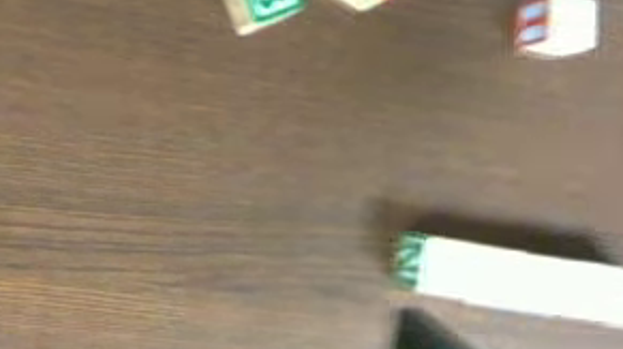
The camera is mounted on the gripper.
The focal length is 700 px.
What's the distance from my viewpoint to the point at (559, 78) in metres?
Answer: Seen from the camera, the point at (559, 78) lies at a depth of 0.471m.
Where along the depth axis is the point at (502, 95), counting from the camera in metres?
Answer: From the lens, the point at (502, 95) is about 0.455m away.
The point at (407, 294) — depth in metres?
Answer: Relative to the camera, the point at (407, 294) sits at a depth of 0.429m.
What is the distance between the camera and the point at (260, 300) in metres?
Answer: By my estimate, the point at (260, 300) is 0.395m from the camera.
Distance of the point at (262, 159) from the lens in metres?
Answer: From where the picture was taken, the point at (262, 159) is about 0.396m away.
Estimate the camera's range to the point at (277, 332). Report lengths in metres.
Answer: By my estimate, the point at (277, 332) is 0.398m from the camera.
